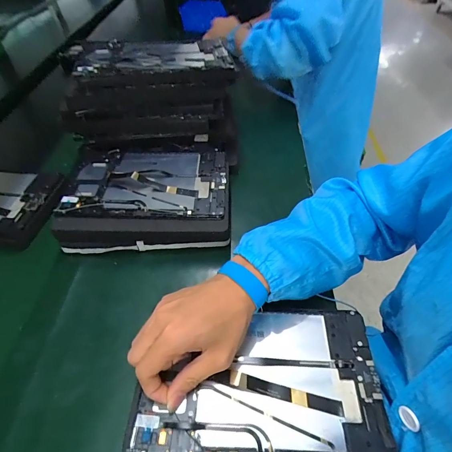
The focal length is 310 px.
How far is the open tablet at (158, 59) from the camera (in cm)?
50.4
